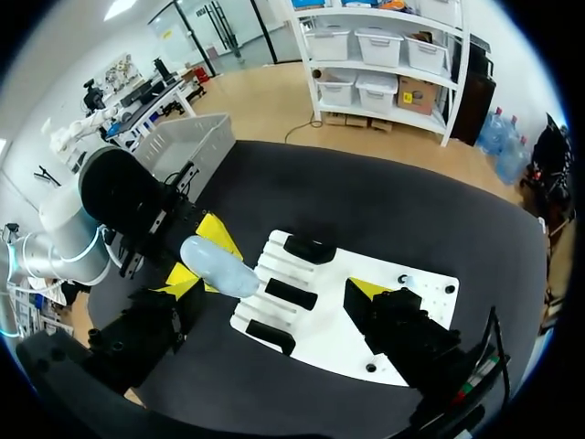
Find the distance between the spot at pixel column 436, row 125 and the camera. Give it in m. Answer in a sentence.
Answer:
Measured from the camera, the spot at pixel column 436, row 125 is 1.041 metres away.
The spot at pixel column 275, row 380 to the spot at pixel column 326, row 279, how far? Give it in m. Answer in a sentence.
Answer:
The distance separating the spot at pixel column 275, row 380 and the spot at pixel column 326, row 279 is roughly 0.158 metres.
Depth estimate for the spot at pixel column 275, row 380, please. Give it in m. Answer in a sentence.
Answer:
In camera coordinates, the spot at pixel column 275, row 380 has a depth of 0.185 metres.
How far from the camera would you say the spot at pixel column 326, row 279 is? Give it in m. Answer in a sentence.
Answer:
As far as I can tell, the spot at pixel column 326, row 279 is 0.235 metres from the camera.
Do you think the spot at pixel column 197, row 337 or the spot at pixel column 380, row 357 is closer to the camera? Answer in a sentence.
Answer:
Of the two, the spot at pixel column 197, row 337 and the spot at pixel column 380, row 357, the one nearest the camera is the spot at pixel column 380, row 357.
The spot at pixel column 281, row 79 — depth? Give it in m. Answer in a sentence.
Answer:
The spot at pixel column 281, row 79 sits 2.312 metres from the camera.
